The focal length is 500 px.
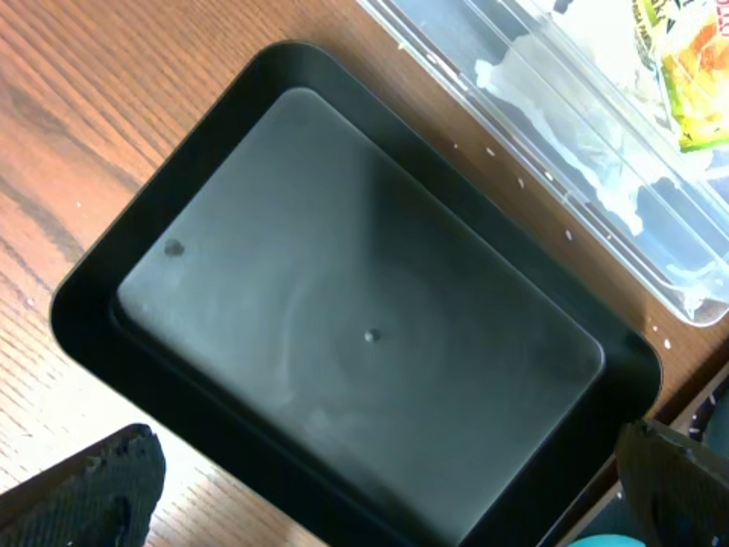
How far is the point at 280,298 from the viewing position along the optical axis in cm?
27.8

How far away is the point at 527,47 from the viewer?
0.197 metres

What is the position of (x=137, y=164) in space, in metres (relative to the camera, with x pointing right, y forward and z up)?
(-0.122, 0.270, 0.058)

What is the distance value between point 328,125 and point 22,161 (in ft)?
0.534

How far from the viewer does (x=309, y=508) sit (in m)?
0.267

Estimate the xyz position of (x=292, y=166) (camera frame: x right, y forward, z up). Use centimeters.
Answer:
(-3.9, 27.4, 5.9)

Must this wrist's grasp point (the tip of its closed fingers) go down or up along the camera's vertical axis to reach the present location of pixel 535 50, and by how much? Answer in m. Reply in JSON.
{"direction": "up", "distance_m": 0.123}

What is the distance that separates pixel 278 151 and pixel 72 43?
12.0 centimetres

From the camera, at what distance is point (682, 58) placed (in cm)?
24.2

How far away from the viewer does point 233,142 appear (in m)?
0.266

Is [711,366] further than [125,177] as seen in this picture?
Yes

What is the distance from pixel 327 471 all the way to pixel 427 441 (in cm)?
6.1

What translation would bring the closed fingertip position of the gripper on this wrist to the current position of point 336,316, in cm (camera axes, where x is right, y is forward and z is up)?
(-1.9, 18.6, 0.9)

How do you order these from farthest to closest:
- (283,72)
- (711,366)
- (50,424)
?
(711,366)
(50,424)
(283,72)

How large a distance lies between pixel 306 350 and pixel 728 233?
0.210 metres

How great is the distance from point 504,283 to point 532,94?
0.105 m

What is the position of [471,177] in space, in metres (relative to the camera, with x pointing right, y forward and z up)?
(0.062, 0.281, 0.055)

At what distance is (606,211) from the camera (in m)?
0.280

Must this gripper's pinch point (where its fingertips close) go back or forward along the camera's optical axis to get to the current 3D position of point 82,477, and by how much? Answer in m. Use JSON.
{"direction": "back", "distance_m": 0.021}

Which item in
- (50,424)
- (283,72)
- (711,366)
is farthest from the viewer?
(711,366)

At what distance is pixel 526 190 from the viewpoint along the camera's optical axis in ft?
0.931

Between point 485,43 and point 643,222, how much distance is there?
0.134m

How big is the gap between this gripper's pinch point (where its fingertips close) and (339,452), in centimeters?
20.5

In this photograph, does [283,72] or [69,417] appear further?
[69,417]

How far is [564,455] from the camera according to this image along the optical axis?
0.282m

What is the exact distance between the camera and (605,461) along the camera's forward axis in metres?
0.260

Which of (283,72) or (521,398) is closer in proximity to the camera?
(283,72)
